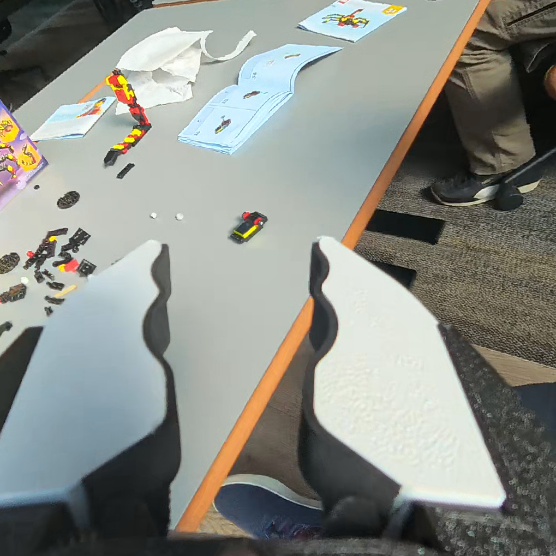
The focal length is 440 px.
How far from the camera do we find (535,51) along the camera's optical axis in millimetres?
963

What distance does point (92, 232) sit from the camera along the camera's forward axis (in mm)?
508

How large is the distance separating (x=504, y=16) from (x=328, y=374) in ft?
3.534

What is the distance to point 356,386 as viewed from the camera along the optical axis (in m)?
0.079

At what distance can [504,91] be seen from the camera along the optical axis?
1.047 metres

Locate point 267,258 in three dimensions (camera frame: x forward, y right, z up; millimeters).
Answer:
(414, -12, 19)

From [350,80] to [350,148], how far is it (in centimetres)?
14.7

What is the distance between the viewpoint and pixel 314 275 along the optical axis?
4.84 inches

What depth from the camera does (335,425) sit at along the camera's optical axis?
7.2 centimetres

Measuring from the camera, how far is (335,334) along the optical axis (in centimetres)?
9.2

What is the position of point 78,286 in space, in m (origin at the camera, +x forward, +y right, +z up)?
(0.451, -0.214, -0.008)

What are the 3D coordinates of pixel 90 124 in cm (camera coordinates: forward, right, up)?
(68.1, -30.3, 24.8)

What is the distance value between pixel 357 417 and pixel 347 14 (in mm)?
774

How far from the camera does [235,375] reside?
34.2 centimetres

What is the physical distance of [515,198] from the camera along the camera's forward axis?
126.6 cm
